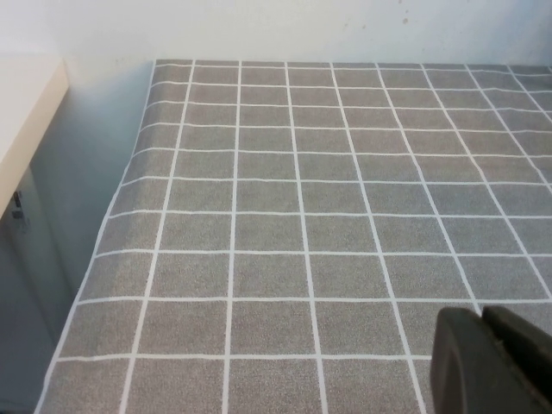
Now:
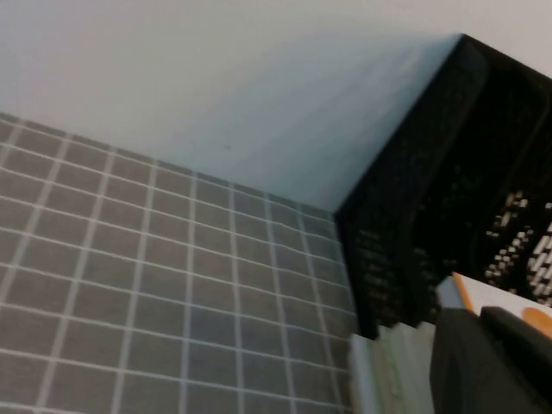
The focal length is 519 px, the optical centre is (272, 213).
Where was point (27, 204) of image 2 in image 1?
[225, 127]
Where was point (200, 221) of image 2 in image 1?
[401, 105]
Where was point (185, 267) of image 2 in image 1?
[405, 150]
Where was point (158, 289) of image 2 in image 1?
[382, 174]
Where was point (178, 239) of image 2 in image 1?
[386, 126]
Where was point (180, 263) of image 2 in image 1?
[398, 147]
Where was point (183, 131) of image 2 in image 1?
[354, 18]
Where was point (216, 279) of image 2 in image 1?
[444, 154]
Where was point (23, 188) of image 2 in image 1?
[217, 114]
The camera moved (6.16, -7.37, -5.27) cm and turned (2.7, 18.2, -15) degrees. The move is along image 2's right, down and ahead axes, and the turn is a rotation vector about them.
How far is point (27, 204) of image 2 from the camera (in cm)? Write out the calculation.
Same point in image 1: (225, 127)
Lens distortion: small
Without the rotation = (225, 127) rotated by (-2.7, -18.2, 15) degrees = (74, 114)
Shift in y = 114 - 204 = -90 px
Pixels from centre = 114 - 213 = -99 px
Depth = (focal length * move down - pixels from centre * move ahead) / shift = (519 * (-7.37) - (-99) * (-5.27)) / (-90) = (-3825.03 - 521.73) / (-90) = -4346.76 / (-90) = 48.3 cm
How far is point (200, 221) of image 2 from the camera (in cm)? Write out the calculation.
Same point in image 1: (401, 105)
Lens distortion: small
Without the rotation = (401, 105) rotated by (-2.7, -18.2, 15) degrees = (254, 148)
Shift in y = 148 - 221 = -73 px
Pixels from centre = 148 - 213 = -65 px
Depth = (focal length * move down - pixels from centre * move ahead) / shift = (519 * (-7.37) - (-65) * (-5.27)) / (-73) = (-3825.03 - 342.55) / (-73) = -4167.58 / (-73) = 57.1 cm
